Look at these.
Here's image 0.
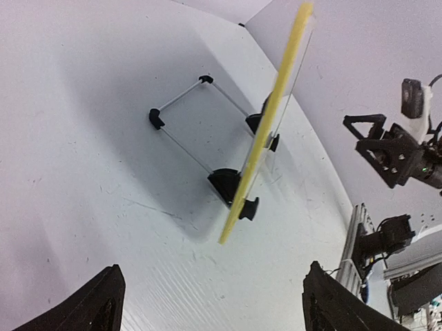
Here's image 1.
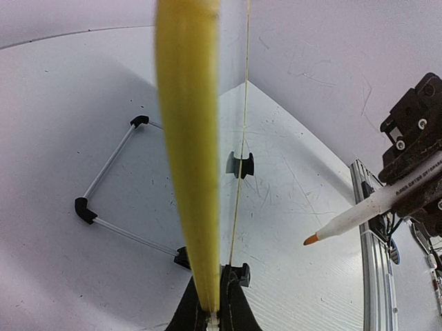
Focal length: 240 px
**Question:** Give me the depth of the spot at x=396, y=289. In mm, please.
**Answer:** 341 millimeters

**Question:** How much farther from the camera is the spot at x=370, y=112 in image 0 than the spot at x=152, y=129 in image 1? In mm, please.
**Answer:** 285 millimeters

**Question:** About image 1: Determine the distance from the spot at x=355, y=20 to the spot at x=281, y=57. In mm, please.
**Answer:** 249 millimeters

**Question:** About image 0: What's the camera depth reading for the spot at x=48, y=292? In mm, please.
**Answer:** 119 millimeters

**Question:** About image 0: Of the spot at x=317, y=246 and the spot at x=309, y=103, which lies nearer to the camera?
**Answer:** the spot at x=317, y=246

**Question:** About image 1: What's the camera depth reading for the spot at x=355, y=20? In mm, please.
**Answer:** 479 millimeters

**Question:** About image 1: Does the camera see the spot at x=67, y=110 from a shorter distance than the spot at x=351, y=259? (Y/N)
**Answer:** Y

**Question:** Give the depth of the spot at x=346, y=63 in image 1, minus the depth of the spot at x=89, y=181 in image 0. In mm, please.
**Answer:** 364 millimeters

